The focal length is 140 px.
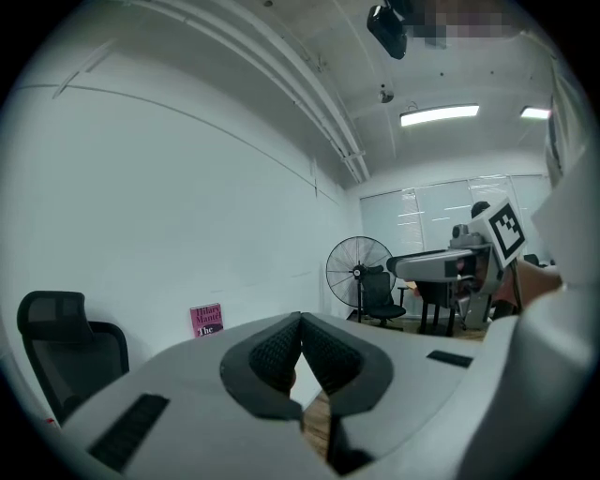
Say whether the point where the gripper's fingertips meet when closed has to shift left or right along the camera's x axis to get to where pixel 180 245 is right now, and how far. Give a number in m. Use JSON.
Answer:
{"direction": "left", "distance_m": 0.577}

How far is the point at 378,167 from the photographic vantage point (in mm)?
2467

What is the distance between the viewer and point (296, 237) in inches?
52.18

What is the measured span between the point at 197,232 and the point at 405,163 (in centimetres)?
331.6

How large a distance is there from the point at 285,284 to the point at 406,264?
107.2 cm

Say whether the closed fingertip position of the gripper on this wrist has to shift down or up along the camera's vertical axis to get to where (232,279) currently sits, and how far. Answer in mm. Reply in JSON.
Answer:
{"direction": "down", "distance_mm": 175}

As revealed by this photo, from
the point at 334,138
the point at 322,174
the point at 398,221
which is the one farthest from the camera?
the point at 398,221

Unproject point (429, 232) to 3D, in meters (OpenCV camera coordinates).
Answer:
(2.281, -0.139, 1.965)

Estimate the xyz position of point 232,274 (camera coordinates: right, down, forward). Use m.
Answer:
(-0.394, 0.195, 0.771)

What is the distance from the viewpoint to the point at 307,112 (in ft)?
3.666

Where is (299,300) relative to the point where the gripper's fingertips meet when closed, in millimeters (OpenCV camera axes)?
(-8, 502, 1149)

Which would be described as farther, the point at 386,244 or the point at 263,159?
the point at 386,244

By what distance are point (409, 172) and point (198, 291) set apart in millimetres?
3382

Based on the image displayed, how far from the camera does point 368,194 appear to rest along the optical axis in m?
2.584

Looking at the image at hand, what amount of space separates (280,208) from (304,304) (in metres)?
0.926

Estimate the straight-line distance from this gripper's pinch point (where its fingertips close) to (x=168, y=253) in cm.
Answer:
72.8

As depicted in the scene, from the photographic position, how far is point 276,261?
1.076 meters

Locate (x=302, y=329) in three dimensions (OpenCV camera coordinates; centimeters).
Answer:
(0.2, 6.9, 9.9)

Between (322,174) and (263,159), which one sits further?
(322,174)

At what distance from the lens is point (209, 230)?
690mm

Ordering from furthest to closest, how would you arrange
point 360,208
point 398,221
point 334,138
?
1. point 360,208
2. point 398,221
3. point 334,138

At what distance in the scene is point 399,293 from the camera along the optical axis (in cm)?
213.5

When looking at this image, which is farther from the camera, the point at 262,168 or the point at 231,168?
the point at 262,168

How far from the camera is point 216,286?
683 mm

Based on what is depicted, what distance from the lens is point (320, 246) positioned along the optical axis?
1686 millimetres

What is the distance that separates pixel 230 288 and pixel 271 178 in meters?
0.897

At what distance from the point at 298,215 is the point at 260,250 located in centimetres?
59.7
